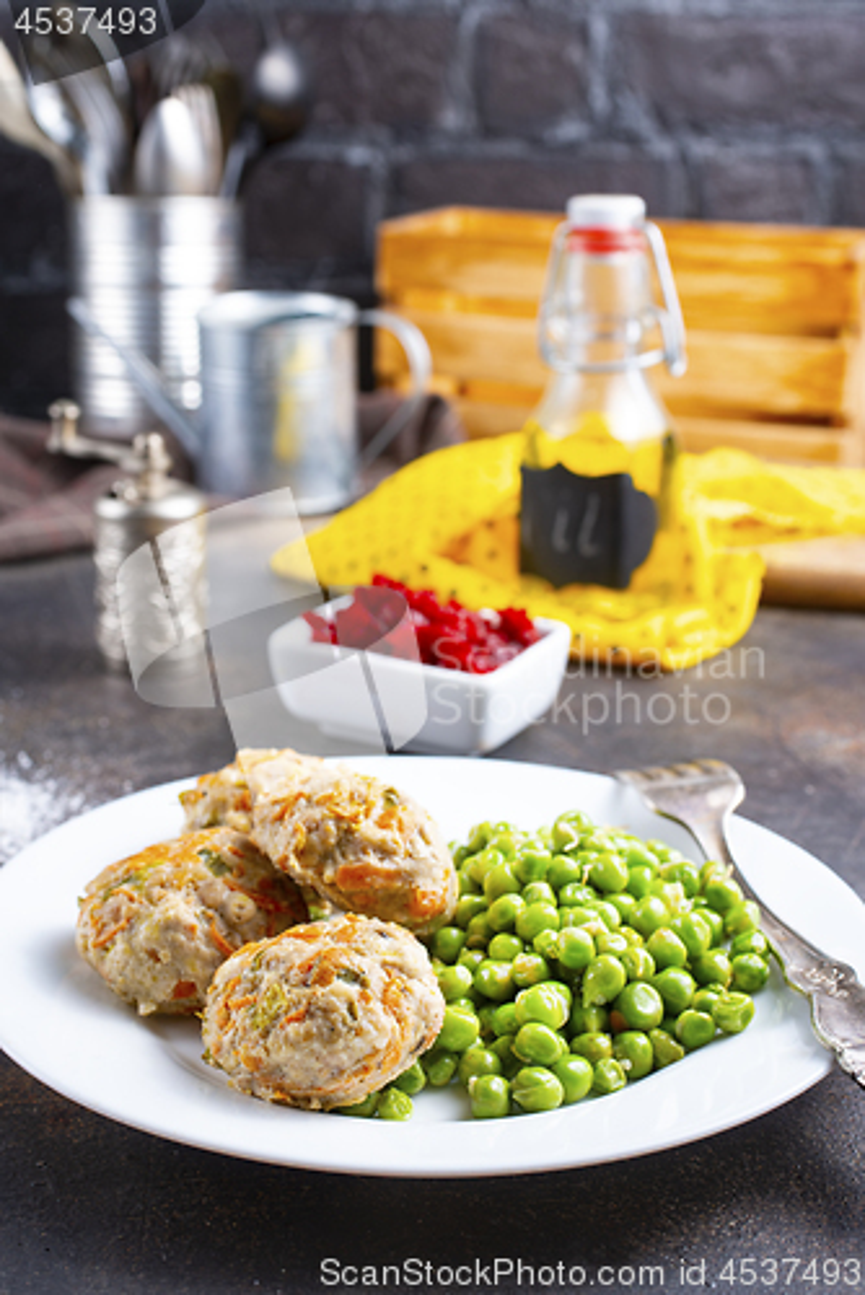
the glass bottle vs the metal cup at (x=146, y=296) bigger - The glass bottle
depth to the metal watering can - 1009 millimetres
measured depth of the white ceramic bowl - 774 millimetres
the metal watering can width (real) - 96 millimetres
